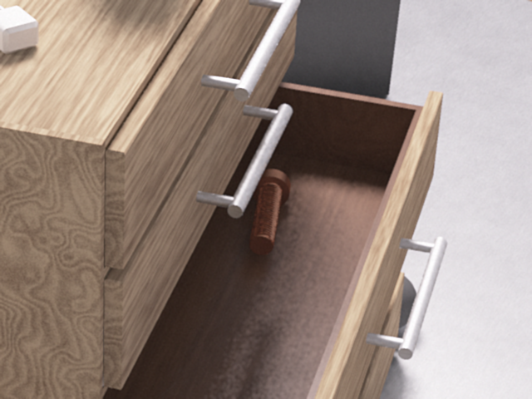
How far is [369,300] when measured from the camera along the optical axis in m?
1.340

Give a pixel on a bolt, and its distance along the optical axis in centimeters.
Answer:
[268,209], 153.4 centimeters

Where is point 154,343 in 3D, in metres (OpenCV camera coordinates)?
(-0.084, 0.108, 1.416)

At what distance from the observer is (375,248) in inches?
54.72

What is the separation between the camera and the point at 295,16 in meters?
1.587

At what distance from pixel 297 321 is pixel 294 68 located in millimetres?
706

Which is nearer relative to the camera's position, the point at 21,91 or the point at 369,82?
the point at 21,91

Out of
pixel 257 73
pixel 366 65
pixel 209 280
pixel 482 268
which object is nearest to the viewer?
pixel 257 73

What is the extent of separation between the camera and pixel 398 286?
168.0 centimetres

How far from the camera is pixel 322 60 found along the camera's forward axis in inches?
83.00

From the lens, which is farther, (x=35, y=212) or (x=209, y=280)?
(x=209, y=280)

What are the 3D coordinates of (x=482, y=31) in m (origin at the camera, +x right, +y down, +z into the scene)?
(0.264, -0.205, 2.308)

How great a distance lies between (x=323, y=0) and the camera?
6.752ft

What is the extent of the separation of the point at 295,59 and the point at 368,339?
2.581ft

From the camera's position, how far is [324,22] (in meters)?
2.077

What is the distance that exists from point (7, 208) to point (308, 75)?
0.998m

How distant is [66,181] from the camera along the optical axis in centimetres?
113.3

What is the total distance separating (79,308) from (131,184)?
0.295ft
